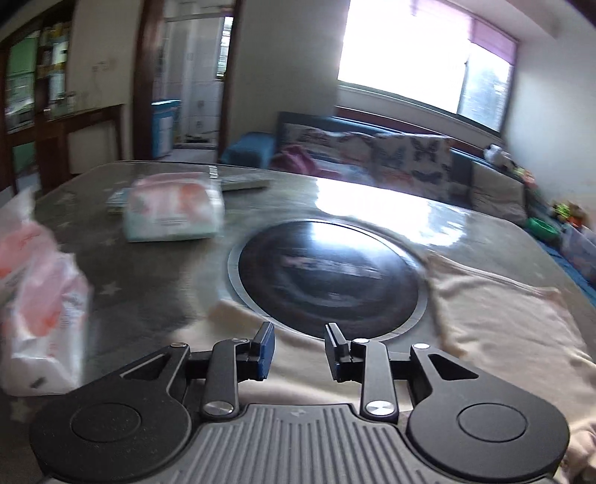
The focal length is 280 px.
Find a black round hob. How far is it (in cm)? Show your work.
Position in the image: (328, 275)
Edge pixels: (237, 261), (421, 301)
Span in pixels = √((421 − 237)² + (301 − 261)²) = 188 px
True span ≈ 22.1 cm
Distance = focal length × true span ÷ span in pixels = 280 × 22.1 ÷ 188 = 32.9 cm
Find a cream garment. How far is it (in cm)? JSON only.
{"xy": [514, 320], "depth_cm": 27.8}
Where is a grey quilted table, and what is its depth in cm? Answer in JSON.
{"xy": [149, 271], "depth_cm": 27.5}
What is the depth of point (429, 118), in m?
2.302
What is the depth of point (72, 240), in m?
0.294
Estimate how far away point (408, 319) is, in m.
0.275
